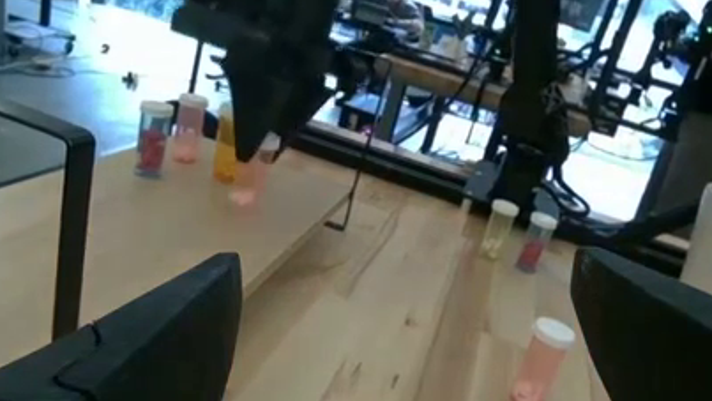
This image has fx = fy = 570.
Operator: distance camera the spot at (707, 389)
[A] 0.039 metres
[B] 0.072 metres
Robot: B
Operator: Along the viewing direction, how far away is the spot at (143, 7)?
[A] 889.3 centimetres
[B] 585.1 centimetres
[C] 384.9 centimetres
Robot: C
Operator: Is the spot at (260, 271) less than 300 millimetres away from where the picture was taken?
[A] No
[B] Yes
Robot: A
